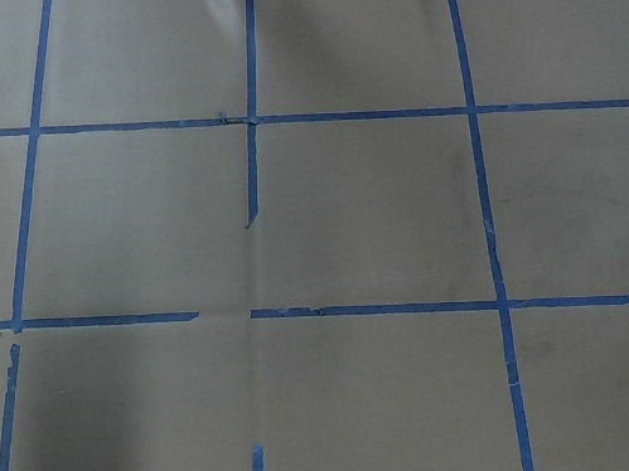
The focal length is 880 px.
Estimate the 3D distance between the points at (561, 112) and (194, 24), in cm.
43.0
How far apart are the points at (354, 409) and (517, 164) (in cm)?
33.3
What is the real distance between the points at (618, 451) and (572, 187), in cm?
28.7
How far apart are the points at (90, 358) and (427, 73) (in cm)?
49.4
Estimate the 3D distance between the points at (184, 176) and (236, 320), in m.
0.18
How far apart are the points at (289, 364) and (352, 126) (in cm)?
29.4
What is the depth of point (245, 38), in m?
1.03
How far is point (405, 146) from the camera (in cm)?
95.3
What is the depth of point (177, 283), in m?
0.90
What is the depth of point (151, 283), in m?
0.91
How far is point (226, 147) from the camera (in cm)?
97.0
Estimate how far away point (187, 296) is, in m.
0.90
